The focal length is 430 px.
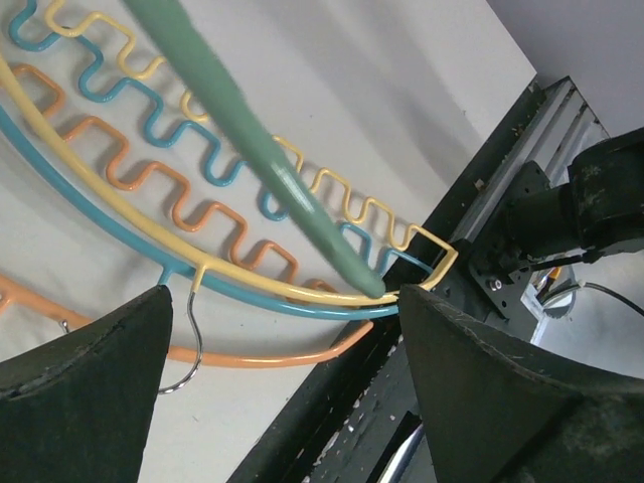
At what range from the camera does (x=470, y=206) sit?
0.456 meters

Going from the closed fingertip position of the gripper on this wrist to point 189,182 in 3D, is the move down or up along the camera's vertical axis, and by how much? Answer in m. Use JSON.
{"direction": "up", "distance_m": 0.059}

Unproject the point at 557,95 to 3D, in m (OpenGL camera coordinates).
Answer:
(0.325, 0.203, -0.622)

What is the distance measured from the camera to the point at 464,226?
1.426ft

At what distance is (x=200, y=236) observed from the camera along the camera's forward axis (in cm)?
28.8

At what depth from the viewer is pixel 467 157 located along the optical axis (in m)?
0.472

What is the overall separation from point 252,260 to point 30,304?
0.137 meters

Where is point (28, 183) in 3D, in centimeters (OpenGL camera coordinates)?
(-17.2, 3.4, -23.9)

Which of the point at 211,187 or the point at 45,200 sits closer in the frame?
the point at 45,200

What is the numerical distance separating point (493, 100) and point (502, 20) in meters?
0.191

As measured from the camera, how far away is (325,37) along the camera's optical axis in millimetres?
404

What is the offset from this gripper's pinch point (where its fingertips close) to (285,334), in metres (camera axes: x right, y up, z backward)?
(-0.013, -0.047, -0.153)

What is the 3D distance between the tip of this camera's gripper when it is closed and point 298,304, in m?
0.152

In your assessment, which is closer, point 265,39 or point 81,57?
point 81,57

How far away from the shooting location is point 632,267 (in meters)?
0.596

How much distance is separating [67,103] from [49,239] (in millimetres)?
90

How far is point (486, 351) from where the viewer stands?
90mm

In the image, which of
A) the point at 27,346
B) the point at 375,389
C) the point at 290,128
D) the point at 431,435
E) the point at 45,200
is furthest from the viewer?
the point at 290,128

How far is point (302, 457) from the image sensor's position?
28.9 centimetres

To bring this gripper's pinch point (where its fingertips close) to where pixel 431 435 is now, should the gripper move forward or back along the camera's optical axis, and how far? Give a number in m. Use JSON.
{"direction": "back", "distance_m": 0.029}

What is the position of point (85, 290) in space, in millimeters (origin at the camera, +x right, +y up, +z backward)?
(-138, -28, -241)

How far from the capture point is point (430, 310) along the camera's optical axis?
12.1 cm

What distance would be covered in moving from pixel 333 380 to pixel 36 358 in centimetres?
25.8

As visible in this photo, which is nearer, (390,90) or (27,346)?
(27,346)

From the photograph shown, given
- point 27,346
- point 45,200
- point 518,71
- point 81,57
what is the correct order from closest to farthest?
point 27,346 < point 45,200 < point 81,57 < point 518,71

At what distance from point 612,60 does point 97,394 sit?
72.5cm

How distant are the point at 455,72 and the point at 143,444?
500 mm
